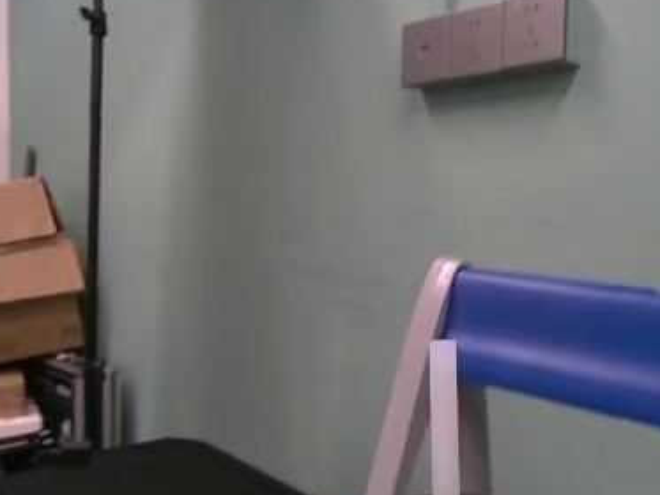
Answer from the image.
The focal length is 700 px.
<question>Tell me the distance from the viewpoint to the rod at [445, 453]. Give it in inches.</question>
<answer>6.3 inches.</answer>
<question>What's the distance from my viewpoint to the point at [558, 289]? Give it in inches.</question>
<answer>14.8 inches.</answer>
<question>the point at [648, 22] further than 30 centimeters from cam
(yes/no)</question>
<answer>Yes.</answer>
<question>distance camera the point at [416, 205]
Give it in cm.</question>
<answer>100.1 centimeters.</answer>
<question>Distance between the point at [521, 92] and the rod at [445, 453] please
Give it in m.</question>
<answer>0.764 meters.</answer>
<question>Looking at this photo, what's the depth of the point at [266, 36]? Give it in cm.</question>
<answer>130.7 centimeters.</answer>
